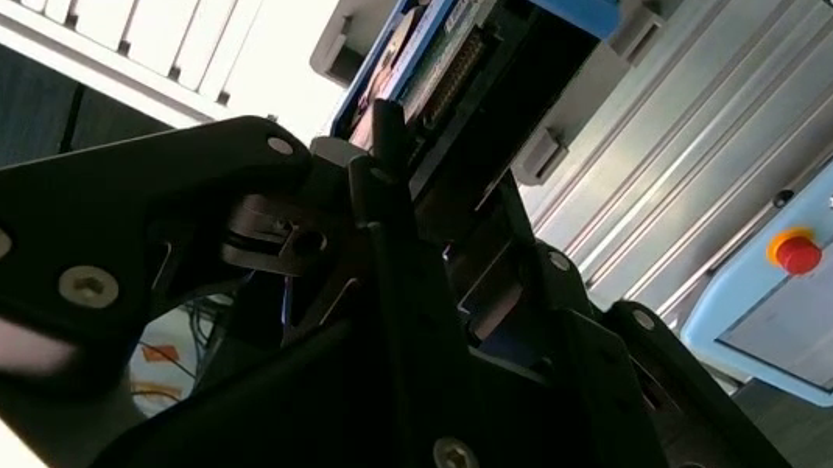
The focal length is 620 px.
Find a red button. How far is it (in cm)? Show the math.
Pixel: (790, 252)
Edge pixels: (784, 268), (812, 241)
Apparent span = sqrt((812 - 784)**2 + (268 - 241)**2) = 39 px
True span ~ 2.9 cm
Distance = focal length * true span / apparent span = 620 * 2.9 / 39 = 46.1 cm
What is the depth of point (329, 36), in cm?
43.8
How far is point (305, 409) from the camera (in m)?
0.07
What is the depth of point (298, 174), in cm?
11.1
